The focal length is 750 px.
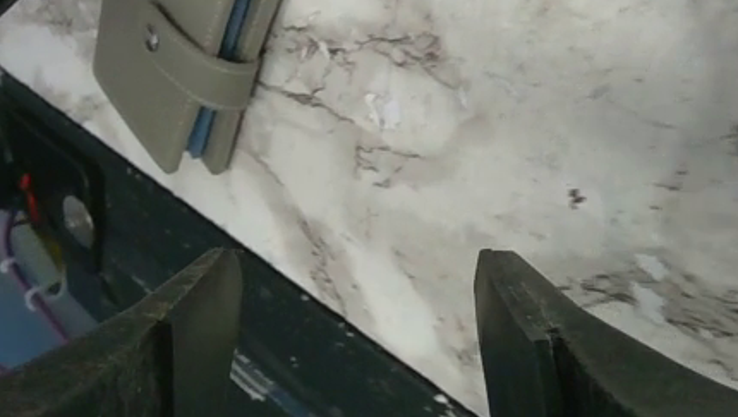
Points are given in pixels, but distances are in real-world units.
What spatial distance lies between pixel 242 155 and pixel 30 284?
288 millimetres

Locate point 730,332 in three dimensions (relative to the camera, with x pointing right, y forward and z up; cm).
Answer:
(8.6, 17.5, -2.9)

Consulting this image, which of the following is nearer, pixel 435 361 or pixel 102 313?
pixel 435 361

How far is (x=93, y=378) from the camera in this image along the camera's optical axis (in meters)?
0.08

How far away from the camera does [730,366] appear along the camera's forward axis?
179mm

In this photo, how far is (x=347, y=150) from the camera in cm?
24.7

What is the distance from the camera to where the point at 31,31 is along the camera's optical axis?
1.259 ft

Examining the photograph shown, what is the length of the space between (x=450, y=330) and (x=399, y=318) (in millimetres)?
23

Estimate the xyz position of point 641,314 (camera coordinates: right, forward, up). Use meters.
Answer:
(0.070, 0.191, -0.027)

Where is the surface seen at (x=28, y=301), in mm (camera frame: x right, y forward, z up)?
(-226, 503, -61)

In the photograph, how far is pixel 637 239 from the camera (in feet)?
0.60

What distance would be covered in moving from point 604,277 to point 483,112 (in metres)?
0.06

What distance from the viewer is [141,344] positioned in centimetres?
9.5

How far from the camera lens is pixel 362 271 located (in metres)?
0.26

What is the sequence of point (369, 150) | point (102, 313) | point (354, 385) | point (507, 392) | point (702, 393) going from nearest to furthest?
point (702, 393), point (507, 392), point (369, 150), point (354, 385), point (102, 313)

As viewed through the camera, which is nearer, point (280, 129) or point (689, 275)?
point (689, 275)

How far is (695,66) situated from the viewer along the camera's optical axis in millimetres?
159

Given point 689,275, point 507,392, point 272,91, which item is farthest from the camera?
point 272,91

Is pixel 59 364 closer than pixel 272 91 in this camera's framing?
Yes

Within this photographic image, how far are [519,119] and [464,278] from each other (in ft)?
0.19

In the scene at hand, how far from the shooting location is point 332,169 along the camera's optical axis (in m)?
0.26

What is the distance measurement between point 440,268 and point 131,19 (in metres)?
0.15

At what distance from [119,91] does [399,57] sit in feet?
0.47
